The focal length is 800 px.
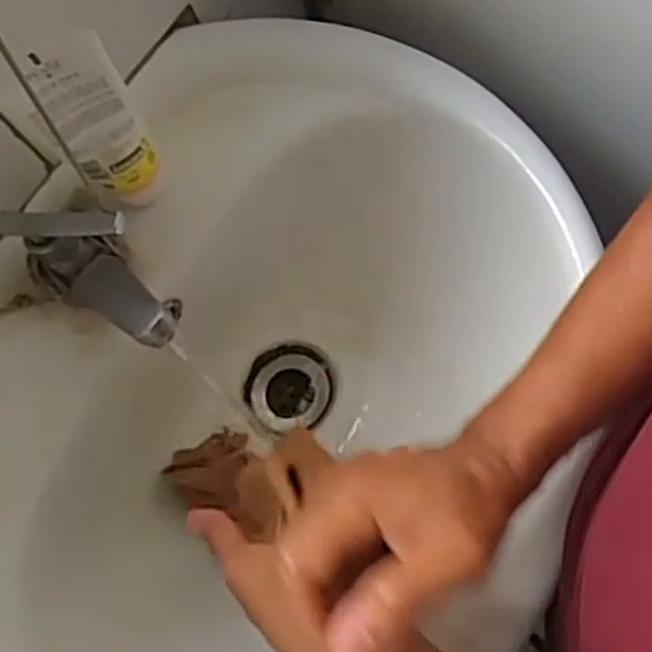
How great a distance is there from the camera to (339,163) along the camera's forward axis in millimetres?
586

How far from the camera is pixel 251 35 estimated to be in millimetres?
554

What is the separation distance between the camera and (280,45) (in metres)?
0.553

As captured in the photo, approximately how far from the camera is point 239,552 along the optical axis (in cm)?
46.2

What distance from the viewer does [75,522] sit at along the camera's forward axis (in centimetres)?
56.8

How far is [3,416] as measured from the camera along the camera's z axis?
569 millimetres

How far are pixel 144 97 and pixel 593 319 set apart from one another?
35.2 centimetres

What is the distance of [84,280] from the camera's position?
20.27 inches

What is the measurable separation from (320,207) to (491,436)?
28.8 centimetres

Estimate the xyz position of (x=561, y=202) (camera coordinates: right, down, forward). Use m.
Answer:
(0.152, -0.081, 0.491)

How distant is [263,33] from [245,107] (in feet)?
0.177

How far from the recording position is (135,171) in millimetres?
498

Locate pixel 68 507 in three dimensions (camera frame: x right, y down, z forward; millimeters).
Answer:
(-160, 110, 570)

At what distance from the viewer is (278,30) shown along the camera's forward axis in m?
0.554

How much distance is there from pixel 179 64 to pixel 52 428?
259 millimetres

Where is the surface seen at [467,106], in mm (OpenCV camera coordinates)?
(96, -150, 515)

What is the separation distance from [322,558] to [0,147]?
32.3 cm
